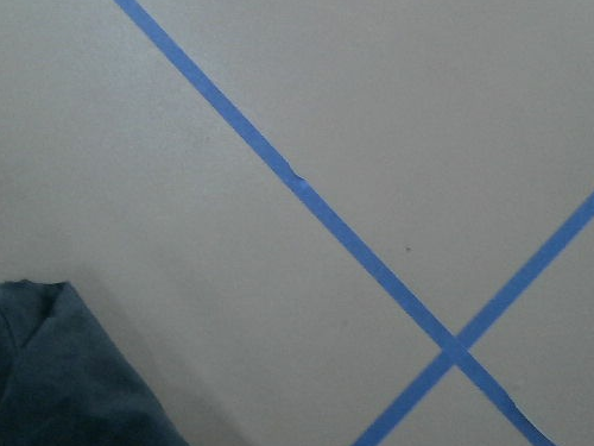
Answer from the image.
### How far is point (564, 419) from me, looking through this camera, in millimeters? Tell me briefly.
Point (564, 419) appears at a camera distance of 299 mm.

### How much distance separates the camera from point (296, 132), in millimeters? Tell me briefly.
Point (296, 132) has a depth from the camera of 328 mm.

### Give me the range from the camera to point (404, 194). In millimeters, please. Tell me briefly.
In this image, the depth of point (404, 194) is roughly 322 mm.

